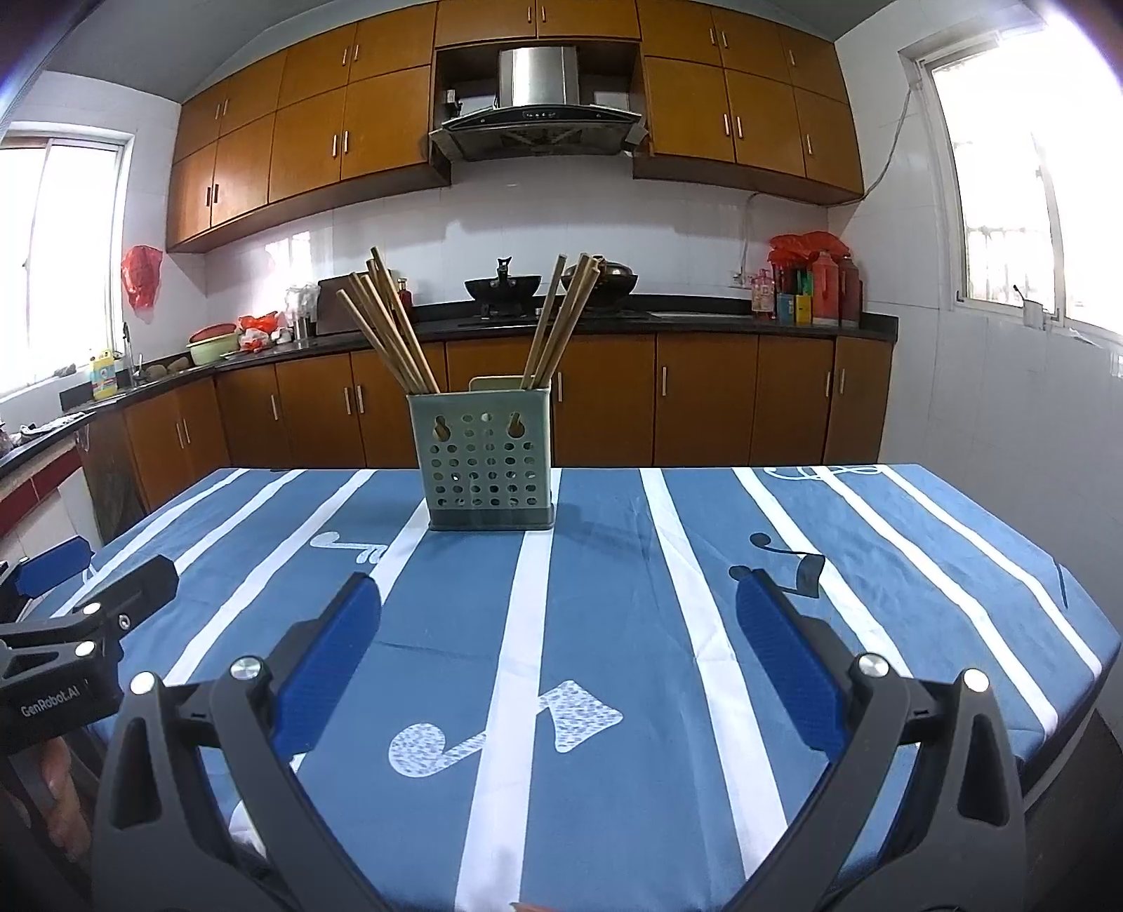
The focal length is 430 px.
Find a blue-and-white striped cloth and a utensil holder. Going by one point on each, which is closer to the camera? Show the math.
Blue-and-white striped cloth: at (559, 723), depth ≈ 21.3 cm
Utensil holder: at (481, 441), depth ≈ 39.3 cm
Compare the depths: 21.3 < 39.3
Closer: blue-and-white striped cloth
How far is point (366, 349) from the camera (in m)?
1.452
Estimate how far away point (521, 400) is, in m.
0.377
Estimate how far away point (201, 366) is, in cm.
156.9
